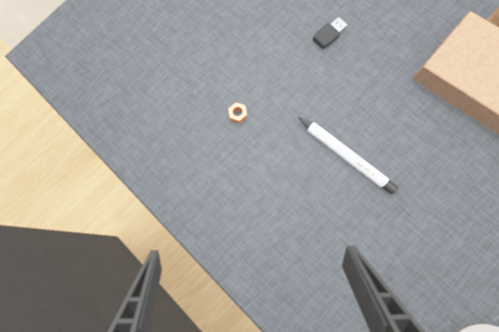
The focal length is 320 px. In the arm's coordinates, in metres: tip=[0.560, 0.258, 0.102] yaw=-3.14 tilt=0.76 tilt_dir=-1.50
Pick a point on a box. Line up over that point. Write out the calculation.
Box: at (477, 74)
Where the gripper would land if lowered vertically: (249, 253)
Error right in the image ≈ 0.204 m
Error up in the image ≈ 0.150 m
Image right, in the arm's axes = (cos(yaw), sin(yaw)) = (cos(-3.14), sin(-3.14)) = (-1.000, -0.002)
Image up, in the arm's axes = (-sin(yaw), cos(yaw)) = (0.002, -1.000)
Move = error right * image right + error up * image up = 0.204 * (-1.000, -0.002) + 0.150 * (0.002, -1.000) = (-0.204, -0.150) m
Goal = tip + move = (0.560, 0.258) + (-0.204, -0.150) = (0.356, 0.108) m
Distance to move = sqrt((-0.204)^2 + (-0.150)^2) = 0.253 m
Lined up before the move (within 0.02 m)? 0.253 >= 0.02, so no
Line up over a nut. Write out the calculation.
Nut: at (238, 108)
Where the gripper would land if lowered vertically: (249, 253)
Error right in the image ≈ -0.006 m
Error up in the image ≈ 0.141 m
Image right, in the arm's axes = (cos(yaw), sin(yaw)) = (cos(-3.14), sin(-3.14)) = (-1.000, -0.002)
Image up, in the arm's axes = (-sin(yaw), cos(yaw)) = (0.002, -1.000)
Move = error right * image right + error up * image up = -0.006 * (-1.000, -0.002) + 0.141 * (0.002, -1.000) = (0.006, -0.141) m
Goal = tip + move = (0.560, 0.258) + (0.006, -0.141) = (0.566, 0.117) m
Distance to move = sqrt(0.006^2 + (-0.141)^2) = 0.141 m
Lined up before the move (within 0.02 m)? 0.141 >= 0.02, so no
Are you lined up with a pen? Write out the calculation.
Pen: at (350, 156)
Where the gripper would land if lowered vertically: (249, 253)
Error right in the image ≈ 0.095 m
Error up in the image ≈ 0.085 m
Image right, in the arm's axes = (cos(yaw), sin(yaw)) = (cos(-3.14), sin(-3.14)) = (-1.000, -0.002)
Image up, in the arm's axes = (-sin(yaw), cos(yaw)) = (0.002, -1.000)
Move = error right * image right + error up * image up = 0.095 * (-1.000, -0.002) + 0.085 * (0.002, -1.000) = (-0.095, -0.085) m
Goal = tip + move = (0.560, 0.258) + (-0.095, -0.085) = (0.465, 0.173) m
Distance to move = sqrt((-0.095)^2 + (-0.085)^2) = 0.127 m
Lined up (within 0.02 m)? 0.127 >= 0.02, so no
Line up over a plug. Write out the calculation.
Plug: at (329, 33)
Where the gripper would land if lowered vertically: (249, 253)
Error right in the image ≈ 0.087 m
Error up in the image ≈ 0.212 m
Image right, in the arm's axes = (cos(yaw), sin(yaw)) = (cos(-3.14), sin(-3.14)) = (-1.000, -0.002)
Image up, in the arm's axes = (-sin(yaw), cos(yaw)) = (0.002, -1.000)
Move = error right * image right + error up * image up = 0.087 * (-1.000, -0.002) + 0.212 * (0.002, -1.000) = (-0.087, -0.212) m
Goal = tip + move = (0.560, 0.258) + (-0.087, -0.212) = (0.473, 0.046) m
Distance to move = sqrt((-0.087)^2 + (-0.212)^2) = 0.229 m
Lined up before the move (within 0.02 m)? 0.229 >= 0.02, so no
